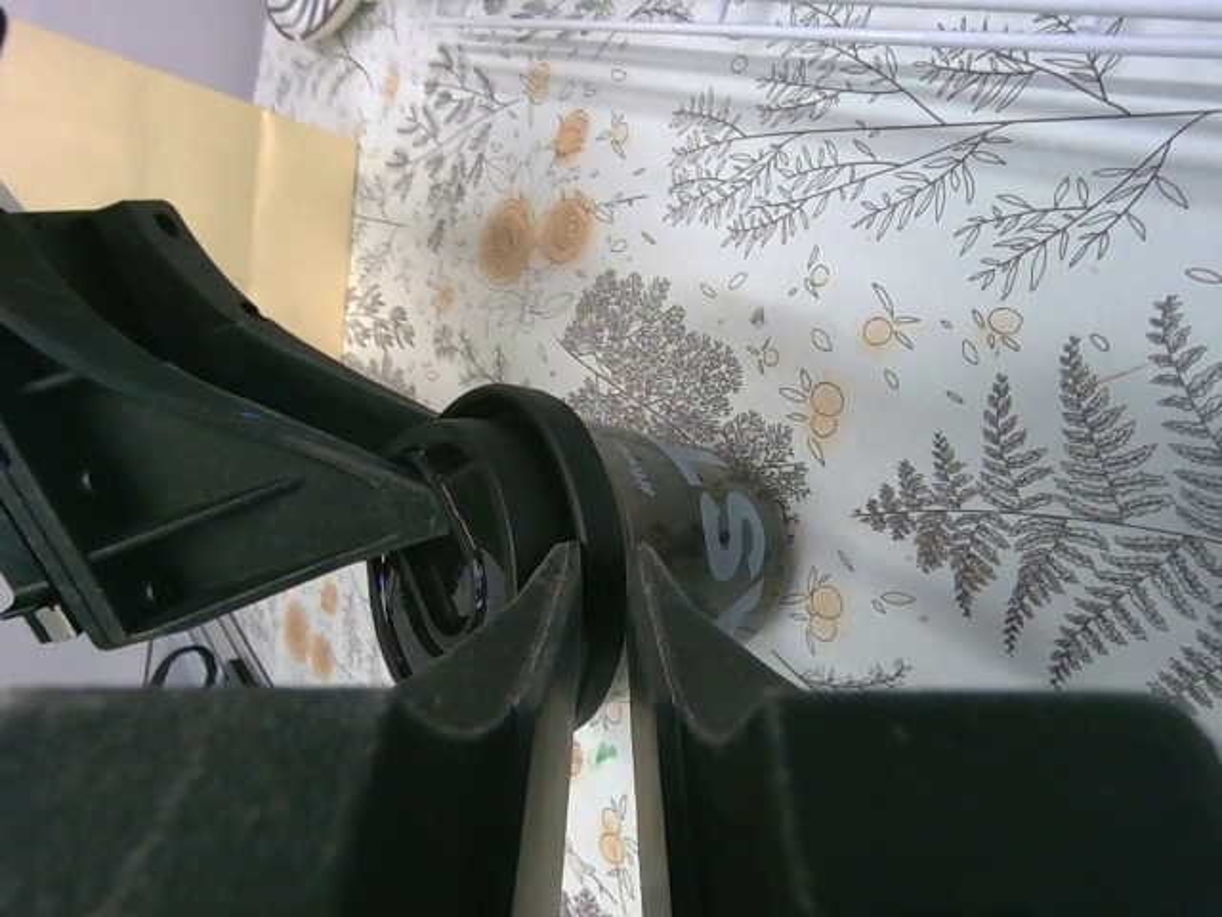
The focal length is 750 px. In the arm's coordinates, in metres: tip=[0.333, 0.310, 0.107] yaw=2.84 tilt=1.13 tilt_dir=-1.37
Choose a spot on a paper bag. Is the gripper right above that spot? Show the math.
Paper bag: at (100, 128)
Going straight down, the gripper lands at: (604, 563)
Offset right in the picture ≈ -0.313 m
Offset up in the picture ≈ 0.189 m
Picture right, in the arm's axes = (cos(yaw), sin(yaw)) = (cos(2.84), sin(2.84)) = (-0.955, 0.297)
Picture up, in the arm's axes = (-sin(yaw), cos(yaw)) = (-0.297, -0.955)
Move = offset right · picture right + offset up · picture up = -0.313 · (-0.955, 0.297) + 0.189 · (-0.297, -0.955) = (0.243, -0.273) m
Target = tip + move = (0.333, 0.310) + (0.243, -0.273) = (0.576, 0.037) m
Distance to move = √(0.243² + (-0.273)²) = 0.365 m
Lined up (within 0.02 m)? 0.365 ≥ 0.02, so no
